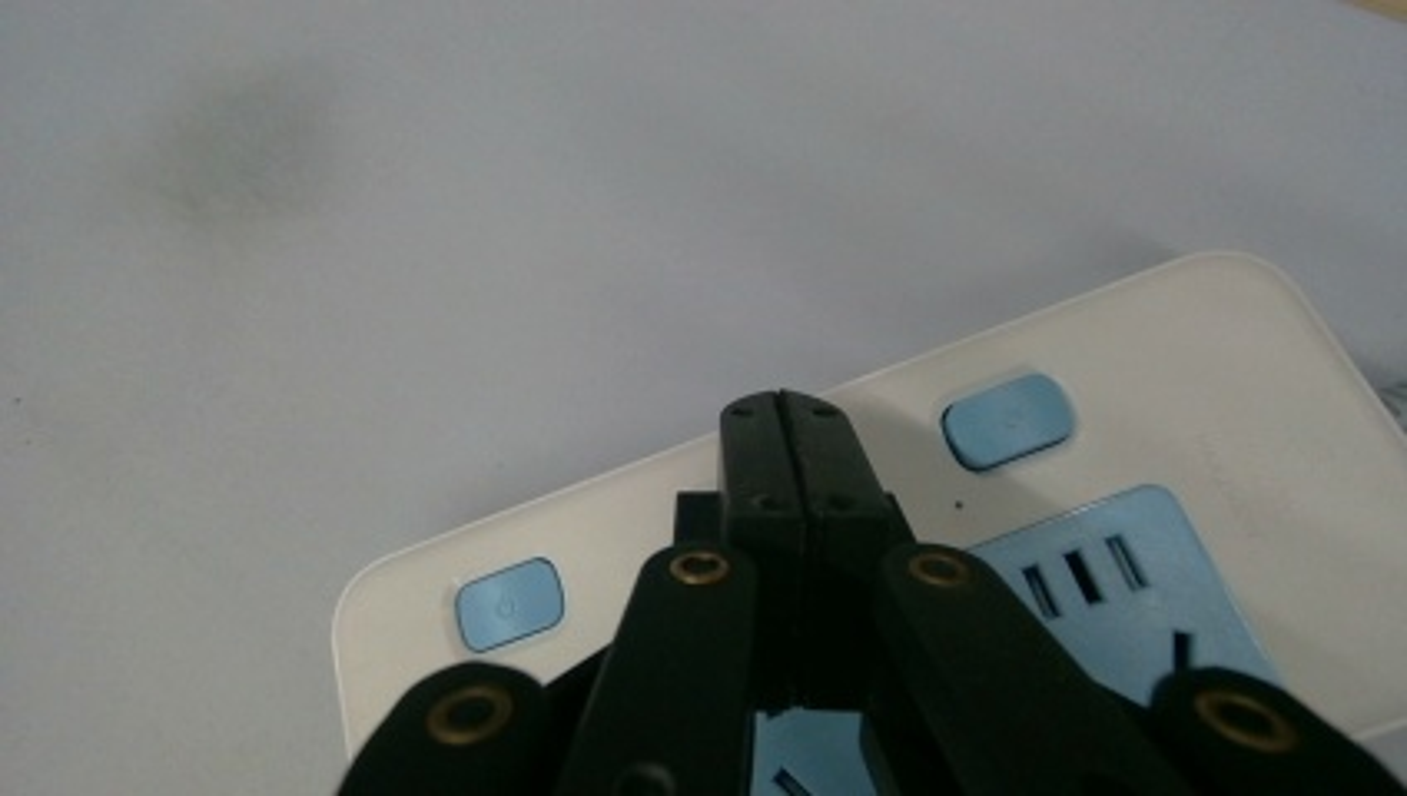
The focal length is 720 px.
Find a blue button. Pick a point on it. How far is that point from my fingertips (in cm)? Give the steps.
Where the fingertips would meet: pixel (759, 439), depth ≈ 11.2 cm
Blue button: pixel (509, 601), depth ≈ 11.6 cm
Forward = object depth - fingertip depth = 11.6 - 11.2 = 0.4 cm
Right of the fingertips ≈ -4.0 cm
Down from the fingertips ≈ 2.7 cm
Distance = sqrt(forward^2 + right^2 + down^2) = sqrt(0.4^2 + (-4.0)^2 + 2.7^2) = 4.8 cm
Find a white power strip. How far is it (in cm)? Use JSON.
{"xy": [1229, 409], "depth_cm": 10.7}
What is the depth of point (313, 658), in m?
0.149
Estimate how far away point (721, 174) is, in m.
0.165
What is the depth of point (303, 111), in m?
0.195
